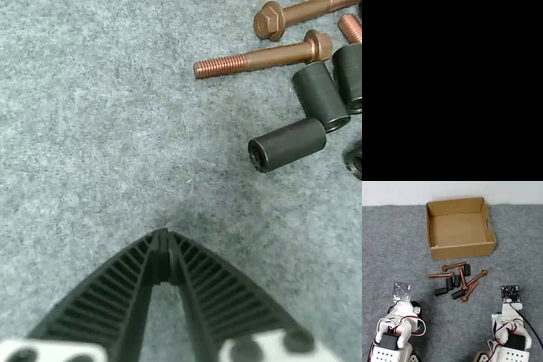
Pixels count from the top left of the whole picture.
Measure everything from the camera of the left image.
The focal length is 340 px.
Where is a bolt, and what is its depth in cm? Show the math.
Location: (262, 60)
Edges: (193, 67), (331, 43)
Apparent span = sqrt((331 - 193)**2 + (67 - 43)**2) = 140 px
Actual span ~ 7.6 cm
Depth = focal length * actual span / apparent span = 340 * 7.6 / 140 = 18.5 cm
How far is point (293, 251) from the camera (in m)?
0.16
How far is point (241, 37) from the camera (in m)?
0.20
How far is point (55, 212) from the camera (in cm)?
16.3
